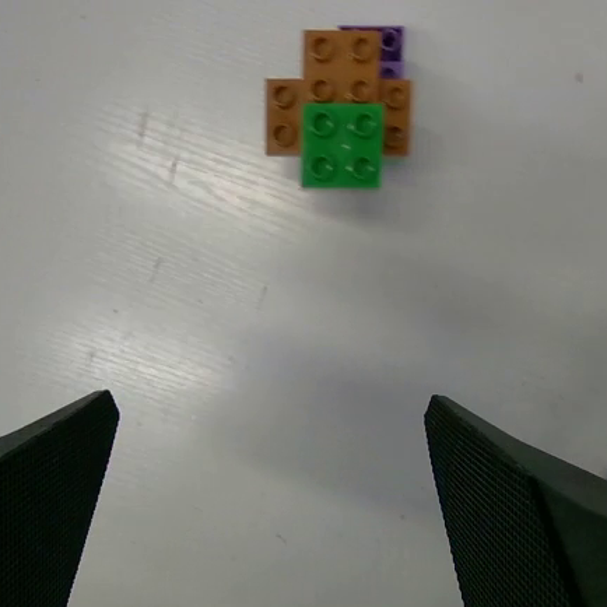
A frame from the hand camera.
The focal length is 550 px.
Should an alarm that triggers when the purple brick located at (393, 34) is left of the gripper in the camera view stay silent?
Yes
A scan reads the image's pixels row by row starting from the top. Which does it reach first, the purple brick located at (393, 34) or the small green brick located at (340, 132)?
The purple brick
